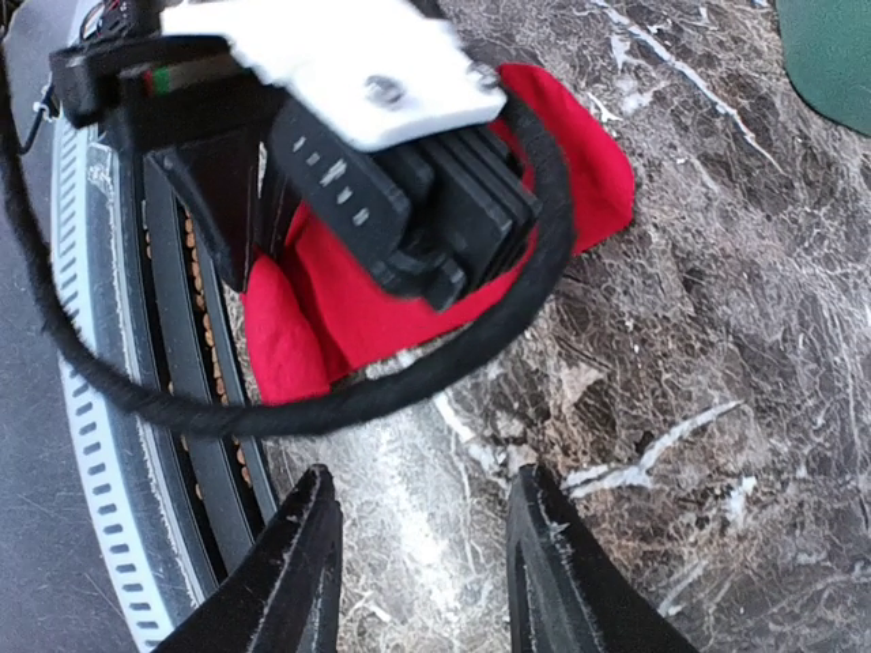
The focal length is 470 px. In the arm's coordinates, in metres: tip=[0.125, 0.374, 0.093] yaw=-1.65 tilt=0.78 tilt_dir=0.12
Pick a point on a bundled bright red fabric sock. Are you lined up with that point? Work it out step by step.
Bundled bright red fabric sock: at (319, 319)
Spot straight below the gripper: (473, 447)
Gap right in the image ≈ -0.057 m
Gap up in the image ≈ 0.047 m
Image right, in the arm's axes = (cos(yaw), sin(yaw)) = (cos(-1.65), sin(-1.65)) = (-0.079, -0.997)
Image up, in the arm's axes = (-sin(yaw), cos(yaw)) = (0.997, -0.079)
Move = gap right · image right + gap up · image up = -0.057 · (-0.079, -0.997) + 0.047 · (0.997, -0.079) = (0.051, 0.053) m
Goal = tip + move = (0.125, 0.374) + (0.051, 0.053) = (0.176, 0.427) m
Distance to move = √(0.051² + 0.053²) = 0.074 m
Lined up (within 0.02 m)? 0.074 ≥ 0.02, so no
